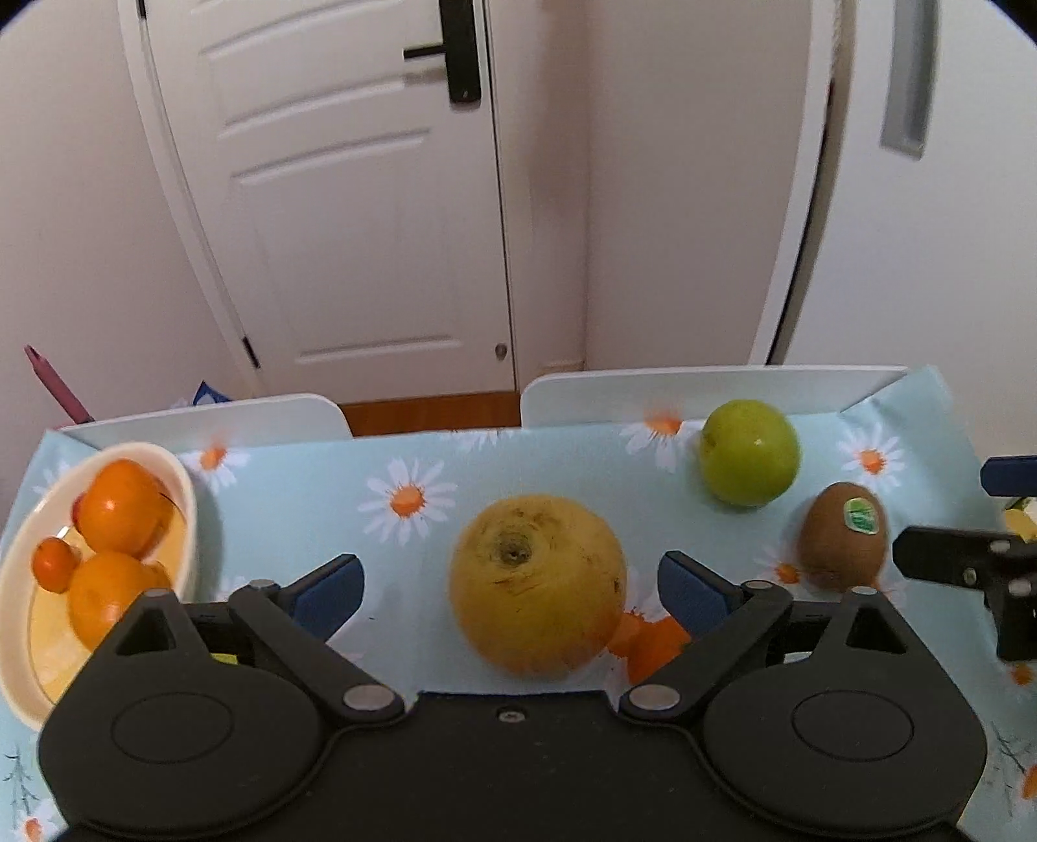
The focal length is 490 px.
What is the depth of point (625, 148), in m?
0.603
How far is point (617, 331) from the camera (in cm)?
86.0
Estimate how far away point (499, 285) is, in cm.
116.1
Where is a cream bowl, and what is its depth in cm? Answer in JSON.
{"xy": [185, 493], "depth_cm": 22.2}
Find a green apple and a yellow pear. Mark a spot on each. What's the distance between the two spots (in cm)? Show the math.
Green apple: pixel (749, 452), depth ≈ 21.2 cm
Yellow pear: pixel (538, 587), depth ≈ 15.7 cm
Offset across the image ≈ 11.3 cm
Depth offset = 21.2 - 15.7 = 5.5 cm
Total distance = √(offset across the image² + depth offset²) = √(11.3² + 5.5²) = 12.6 cm
